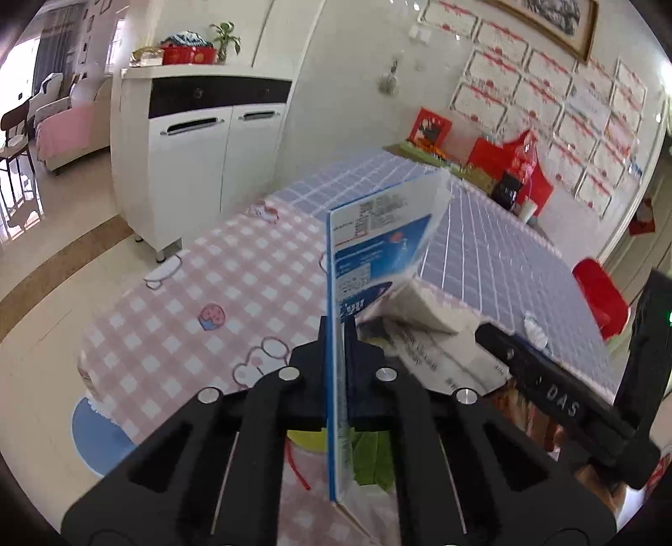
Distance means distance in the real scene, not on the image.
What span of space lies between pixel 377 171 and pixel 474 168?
54.9 cm

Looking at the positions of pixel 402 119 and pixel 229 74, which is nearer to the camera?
pixel 229 74

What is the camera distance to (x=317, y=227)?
1.106 ft

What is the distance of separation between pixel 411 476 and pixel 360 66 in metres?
1.480

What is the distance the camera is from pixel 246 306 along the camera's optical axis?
21.1cm

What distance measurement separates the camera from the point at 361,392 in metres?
0.071

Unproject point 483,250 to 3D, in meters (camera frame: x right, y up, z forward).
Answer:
(0.294, 0.019, 0.468)

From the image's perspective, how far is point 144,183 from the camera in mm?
784

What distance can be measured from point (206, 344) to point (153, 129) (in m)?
0.890

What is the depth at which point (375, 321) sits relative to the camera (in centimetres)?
23.9

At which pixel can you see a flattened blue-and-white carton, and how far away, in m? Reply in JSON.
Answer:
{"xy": [370, 239], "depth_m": 0.121}

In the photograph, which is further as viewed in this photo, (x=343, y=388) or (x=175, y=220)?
(x=175, y=220)

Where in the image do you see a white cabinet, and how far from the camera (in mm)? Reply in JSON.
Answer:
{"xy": [201, 159], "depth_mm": 970}

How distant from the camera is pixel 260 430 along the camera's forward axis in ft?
0.172

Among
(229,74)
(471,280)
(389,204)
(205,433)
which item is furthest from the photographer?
(229,74)

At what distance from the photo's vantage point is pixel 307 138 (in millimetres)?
1396

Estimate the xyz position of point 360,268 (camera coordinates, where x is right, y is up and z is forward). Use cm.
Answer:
(1.2, -0.5, 13.5)

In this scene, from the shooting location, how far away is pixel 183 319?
17.8 cm

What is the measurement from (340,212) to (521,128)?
4.491ft
